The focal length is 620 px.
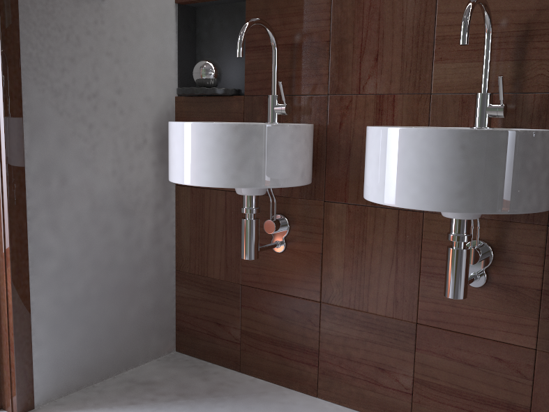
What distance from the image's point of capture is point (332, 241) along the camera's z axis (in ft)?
6.18

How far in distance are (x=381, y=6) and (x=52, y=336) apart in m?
1.37

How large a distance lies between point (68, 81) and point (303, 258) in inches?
35.2

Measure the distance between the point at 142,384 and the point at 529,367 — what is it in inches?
46.9

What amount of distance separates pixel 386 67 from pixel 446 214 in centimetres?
49

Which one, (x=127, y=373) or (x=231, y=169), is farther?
(x=127, y=373)

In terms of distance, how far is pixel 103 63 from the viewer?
6.35 feet

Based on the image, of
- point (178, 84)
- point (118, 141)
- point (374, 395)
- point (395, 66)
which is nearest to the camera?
point (395, 66)

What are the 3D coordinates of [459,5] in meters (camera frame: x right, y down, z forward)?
(0.47, -0.51, 1.60)

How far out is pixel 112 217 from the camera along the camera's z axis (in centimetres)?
202

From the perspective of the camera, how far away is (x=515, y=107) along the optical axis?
60.8 inches

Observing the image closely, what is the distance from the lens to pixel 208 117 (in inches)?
83.6

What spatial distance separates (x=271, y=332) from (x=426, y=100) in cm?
90

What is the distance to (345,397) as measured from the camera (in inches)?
75.3

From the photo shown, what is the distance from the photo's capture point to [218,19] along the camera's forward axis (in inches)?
86.7

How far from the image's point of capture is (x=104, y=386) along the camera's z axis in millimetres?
2014

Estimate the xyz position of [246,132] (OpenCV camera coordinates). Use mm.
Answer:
(-71, -188, 1580)

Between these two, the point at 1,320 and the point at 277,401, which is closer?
the point at 1,320

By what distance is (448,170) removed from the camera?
4.06ft

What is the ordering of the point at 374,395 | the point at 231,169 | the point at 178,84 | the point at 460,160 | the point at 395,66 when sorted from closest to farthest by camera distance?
1. the point at 460,160
2. the point at 231,169
3. the point at 395,66
4. the point at 374,395
5. the point at 178,84

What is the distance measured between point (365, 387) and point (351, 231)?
47 cm

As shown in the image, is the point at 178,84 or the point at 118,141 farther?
the point at 178,84

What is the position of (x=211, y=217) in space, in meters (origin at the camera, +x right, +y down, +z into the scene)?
(-0.22, 0.04, 2.16)
